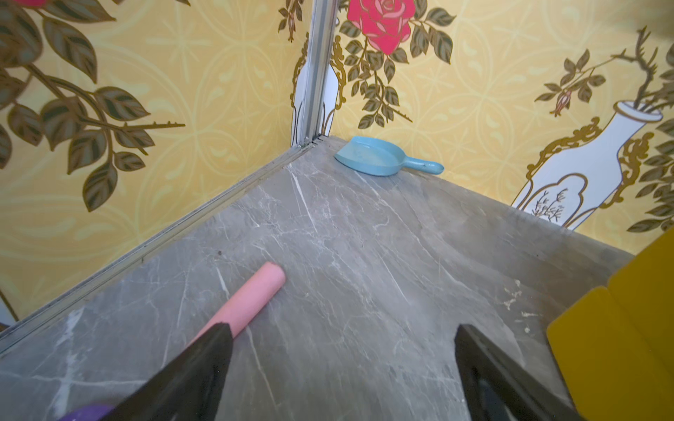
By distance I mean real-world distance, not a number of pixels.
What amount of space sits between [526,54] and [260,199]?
482mm

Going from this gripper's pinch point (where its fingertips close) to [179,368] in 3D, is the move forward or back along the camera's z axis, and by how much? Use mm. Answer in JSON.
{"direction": "back", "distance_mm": 26}

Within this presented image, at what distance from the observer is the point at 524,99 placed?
41.5cm

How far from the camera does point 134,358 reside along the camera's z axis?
16.2 cm

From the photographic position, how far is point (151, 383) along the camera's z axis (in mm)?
64

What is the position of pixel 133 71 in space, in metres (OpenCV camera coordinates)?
(-0.187, -0.114, 0.214)

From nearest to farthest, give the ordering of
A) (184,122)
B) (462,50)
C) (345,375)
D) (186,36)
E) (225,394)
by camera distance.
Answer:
(225,394) → (345,375) → (186,36) → (184,122) → (462,50)

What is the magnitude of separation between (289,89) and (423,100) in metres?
0.264

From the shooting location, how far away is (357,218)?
1.098ft

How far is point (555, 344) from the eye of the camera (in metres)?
0.230

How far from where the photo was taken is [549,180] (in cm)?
45.0

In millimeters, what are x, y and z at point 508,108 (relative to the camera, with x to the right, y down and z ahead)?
(310, -164, 427)

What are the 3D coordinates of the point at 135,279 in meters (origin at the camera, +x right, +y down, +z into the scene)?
(-0.177, 0.061, 0.204)

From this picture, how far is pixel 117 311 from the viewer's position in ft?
0.598

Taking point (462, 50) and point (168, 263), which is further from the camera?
point (462, 50)

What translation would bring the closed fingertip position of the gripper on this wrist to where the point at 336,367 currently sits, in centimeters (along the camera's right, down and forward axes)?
(-0.2, 6.9, 8.8)

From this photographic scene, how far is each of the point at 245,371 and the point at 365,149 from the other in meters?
0.412

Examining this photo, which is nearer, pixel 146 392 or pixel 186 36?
pixel 146 392

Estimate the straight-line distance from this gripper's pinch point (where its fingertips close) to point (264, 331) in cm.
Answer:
12.5

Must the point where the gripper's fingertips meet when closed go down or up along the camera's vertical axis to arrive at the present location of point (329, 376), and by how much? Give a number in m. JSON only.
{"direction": "down", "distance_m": 0.072}

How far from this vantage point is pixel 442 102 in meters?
0.460

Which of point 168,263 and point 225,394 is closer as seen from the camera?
point 225,394

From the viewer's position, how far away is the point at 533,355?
0.225 meters

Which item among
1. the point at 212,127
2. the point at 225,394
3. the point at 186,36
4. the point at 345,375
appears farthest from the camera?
the point at 212,127

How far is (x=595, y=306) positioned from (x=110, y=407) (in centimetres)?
37.0

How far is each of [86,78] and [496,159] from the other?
58.8cm

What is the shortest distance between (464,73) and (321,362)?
48.5 centimetres
